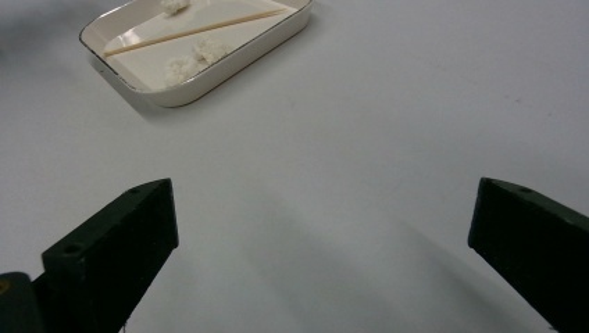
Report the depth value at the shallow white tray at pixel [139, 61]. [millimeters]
229 millimeters
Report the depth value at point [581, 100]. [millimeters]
148 millimeters
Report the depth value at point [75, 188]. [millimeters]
162 millimeters
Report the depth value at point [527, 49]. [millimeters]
177 millimeters
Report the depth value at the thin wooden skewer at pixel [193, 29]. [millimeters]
246 millimeters
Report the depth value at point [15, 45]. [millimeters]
284 millimeters
